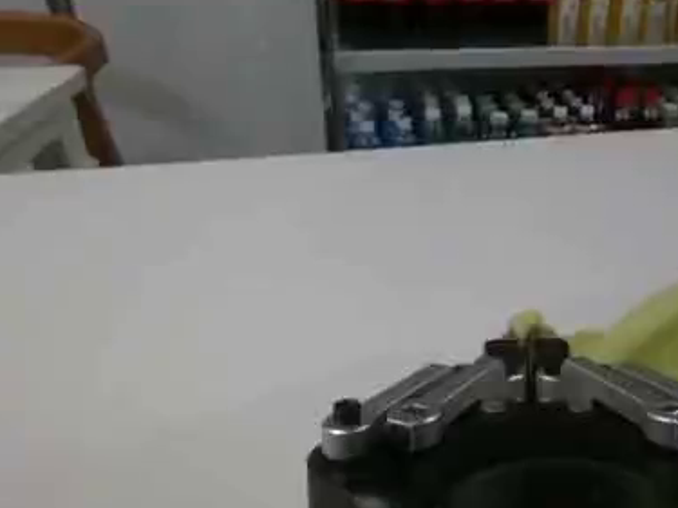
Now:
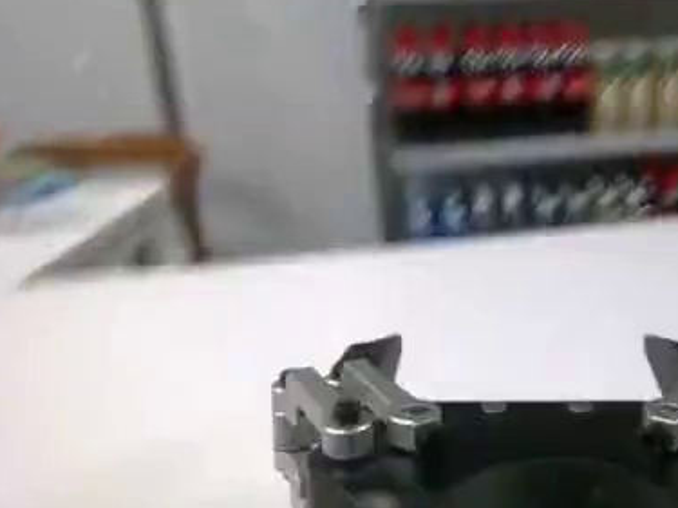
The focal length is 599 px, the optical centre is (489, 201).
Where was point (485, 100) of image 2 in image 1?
[442, 0]
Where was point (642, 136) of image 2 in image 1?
[600, 49]
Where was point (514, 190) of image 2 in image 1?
[463, 101]
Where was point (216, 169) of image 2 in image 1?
[116, 63]
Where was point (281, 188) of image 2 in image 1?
[195, 90]
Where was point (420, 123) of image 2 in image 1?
[365, 23]
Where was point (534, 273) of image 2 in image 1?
[558, 180]
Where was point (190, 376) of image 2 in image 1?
[188, 292]
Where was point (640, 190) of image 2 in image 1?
[590, 107]
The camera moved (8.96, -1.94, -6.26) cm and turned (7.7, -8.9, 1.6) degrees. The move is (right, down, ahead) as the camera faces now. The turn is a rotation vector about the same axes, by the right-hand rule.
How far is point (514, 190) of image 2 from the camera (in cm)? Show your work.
Match in image 1: (463, 101)
Lens distortion: small
Corrected for the turn = (463, 101) rotated by (-7.7, 8.9, -1.6) degrees = (555, 182)
Shift in x = 555 - 514 = 41 px
Pixels from centre = 555 - 489 = 66 px
Depth = (focal length · move right - pixels from centre · move ahead) / shift = (599 · 8.96 - 66 · (-6.26)) / 41 = (5367.04 - (-413.16)) / 41 = 5780.2 / 41 = 141.0 cm
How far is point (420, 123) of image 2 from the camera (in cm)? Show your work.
Match in image 1: (365, 23)
Lens distortion: small
Corrected for the turn = (365, 23) rotated by (-7.7, 8.9, -1.6) degrees = (459, 113)
Shift in x = 459 - 420 = 39 px
Pixels from centre = 459 - 489 = -30 px
Depth = (focal length · move right - pixels from centre · move ahead) / shift = (599 · 8.96 - (-30) · (-6.26)) / 39 = (5367.04 - 187.8) / 39 = 5179.24 / 39 = 132.8 cm
